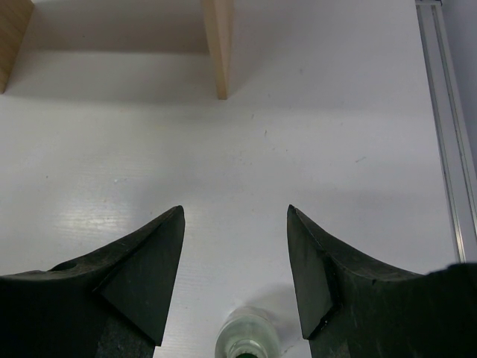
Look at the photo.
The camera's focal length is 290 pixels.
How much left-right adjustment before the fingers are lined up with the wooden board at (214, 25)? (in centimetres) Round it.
left: 3
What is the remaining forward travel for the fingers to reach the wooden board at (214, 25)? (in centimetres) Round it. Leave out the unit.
27
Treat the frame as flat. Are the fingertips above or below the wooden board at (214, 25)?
below
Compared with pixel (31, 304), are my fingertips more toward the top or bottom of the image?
top
